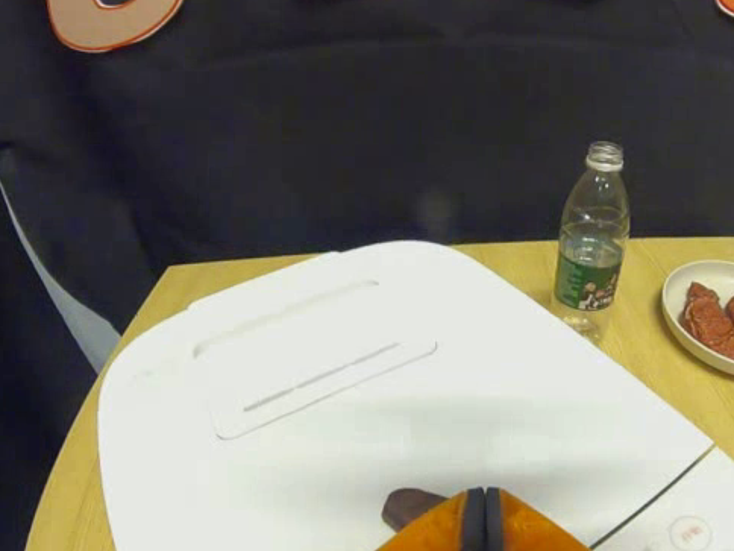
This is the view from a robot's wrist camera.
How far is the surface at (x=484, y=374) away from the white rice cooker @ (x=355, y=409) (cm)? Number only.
5.8
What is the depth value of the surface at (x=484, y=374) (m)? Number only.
0.200
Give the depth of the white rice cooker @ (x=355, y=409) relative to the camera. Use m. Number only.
0.198
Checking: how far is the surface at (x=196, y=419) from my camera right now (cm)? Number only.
20.4
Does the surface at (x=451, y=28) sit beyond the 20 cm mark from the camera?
yes
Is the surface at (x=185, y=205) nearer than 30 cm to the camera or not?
no
